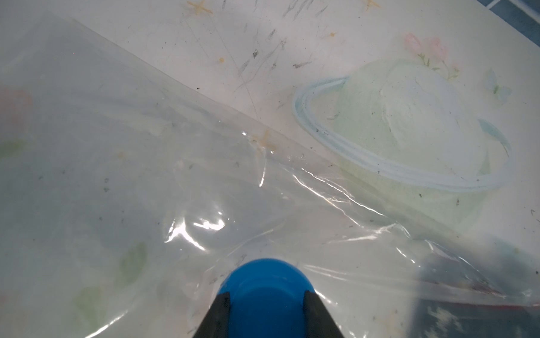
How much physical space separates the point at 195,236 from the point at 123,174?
69mm

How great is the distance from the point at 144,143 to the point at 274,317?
149mm

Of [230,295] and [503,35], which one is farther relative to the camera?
[503,35]

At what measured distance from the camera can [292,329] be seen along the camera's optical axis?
0.254 ft

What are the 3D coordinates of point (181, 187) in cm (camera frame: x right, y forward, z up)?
(-7.0, 15.7, -1.4)

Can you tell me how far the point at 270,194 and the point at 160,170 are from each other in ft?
0.292

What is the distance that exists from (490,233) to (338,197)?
0.591 ft

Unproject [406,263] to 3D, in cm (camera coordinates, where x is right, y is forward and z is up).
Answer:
(12.7, 18.6, -8.3)

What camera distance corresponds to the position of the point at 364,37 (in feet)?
0.780

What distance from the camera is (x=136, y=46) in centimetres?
17.5

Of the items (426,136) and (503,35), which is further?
(503,35)

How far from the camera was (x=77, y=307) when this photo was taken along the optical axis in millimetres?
125

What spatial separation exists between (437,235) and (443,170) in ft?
0.220

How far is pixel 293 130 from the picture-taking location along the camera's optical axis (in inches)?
7.50

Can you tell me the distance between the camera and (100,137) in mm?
152

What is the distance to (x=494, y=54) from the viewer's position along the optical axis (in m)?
0.287

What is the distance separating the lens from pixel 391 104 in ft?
0.739

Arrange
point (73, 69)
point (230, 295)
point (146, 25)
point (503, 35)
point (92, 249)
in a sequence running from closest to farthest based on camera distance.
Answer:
point (230, 295), point (92, 249), point (73, 69), point (146, 25), point (503, 35)

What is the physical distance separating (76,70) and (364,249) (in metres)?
0.276

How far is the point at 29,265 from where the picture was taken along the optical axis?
12.5 cm

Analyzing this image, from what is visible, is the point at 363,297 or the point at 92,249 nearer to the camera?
the point at 92,249

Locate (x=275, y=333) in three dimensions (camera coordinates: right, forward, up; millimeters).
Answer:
(2, 76, -61)

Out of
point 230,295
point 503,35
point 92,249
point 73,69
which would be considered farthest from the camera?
point 503,35
